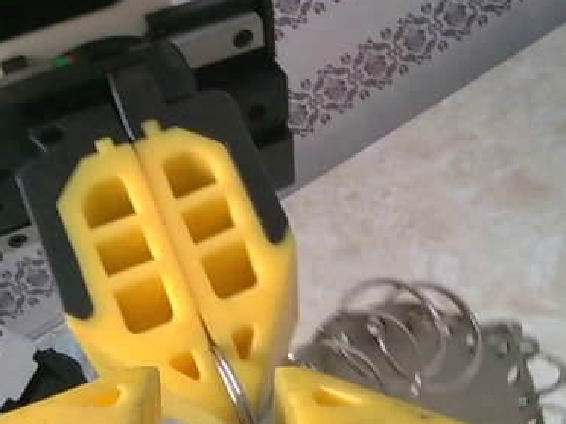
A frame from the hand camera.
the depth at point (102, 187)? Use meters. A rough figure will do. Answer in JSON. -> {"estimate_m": 0.12}
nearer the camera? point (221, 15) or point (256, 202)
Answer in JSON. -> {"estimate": "point (256, 202)"}
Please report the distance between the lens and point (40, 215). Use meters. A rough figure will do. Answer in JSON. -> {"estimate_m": 0.12}
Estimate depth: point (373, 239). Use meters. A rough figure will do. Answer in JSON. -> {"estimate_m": 0.64}
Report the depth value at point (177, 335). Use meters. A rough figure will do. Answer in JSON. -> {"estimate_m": 0.12}
